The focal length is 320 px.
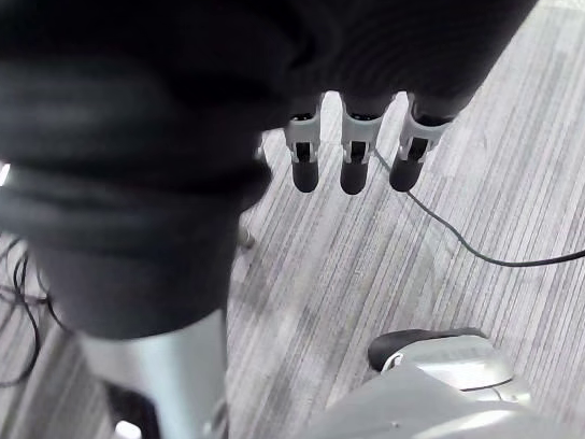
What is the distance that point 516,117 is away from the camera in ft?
1.888

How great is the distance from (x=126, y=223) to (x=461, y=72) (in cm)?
8.0

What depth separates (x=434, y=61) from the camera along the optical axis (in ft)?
0.239

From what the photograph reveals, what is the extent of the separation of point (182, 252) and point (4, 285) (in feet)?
3.102

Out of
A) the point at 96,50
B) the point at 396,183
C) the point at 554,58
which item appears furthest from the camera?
the point at 554,58

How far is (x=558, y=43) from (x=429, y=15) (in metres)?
0.743

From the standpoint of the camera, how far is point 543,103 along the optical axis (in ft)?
1.867

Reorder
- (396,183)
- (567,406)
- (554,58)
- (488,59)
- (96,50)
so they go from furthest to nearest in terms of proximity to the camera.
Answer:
(554,58) > (567,406) > (396,183) > (488,59) > (96,50)

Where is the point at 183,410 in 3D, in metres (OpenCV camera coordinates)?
(-0.036, 0.062, 0.103)

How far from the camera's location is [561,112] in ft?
1.830

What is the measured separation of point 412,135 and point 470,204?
490 millimetres

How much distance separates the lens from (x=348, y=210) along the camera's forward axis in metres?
0.605

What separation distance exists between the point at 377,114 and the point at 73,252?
0.107 m

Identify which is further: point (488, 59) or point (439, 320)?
point (439, 320)

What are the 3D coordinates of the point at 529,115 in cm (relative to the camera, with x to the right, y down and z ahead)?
(41.5, -18.1, 57.0)

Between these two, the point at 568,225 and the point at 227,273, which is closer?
the point at 227,273

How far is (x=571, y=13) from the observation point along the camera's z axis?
591 mm

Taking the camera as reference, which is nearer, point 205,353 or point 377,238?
point 205,353

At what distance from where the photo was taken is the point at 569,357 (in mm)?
449

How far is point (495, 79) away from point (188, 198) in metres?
0.711

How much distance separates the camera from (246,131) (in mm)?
63

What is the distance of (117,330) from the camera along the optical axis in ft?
0.251

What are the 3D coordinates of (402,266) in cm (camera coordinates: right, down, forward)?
(19.1, 8.1, 55.2)
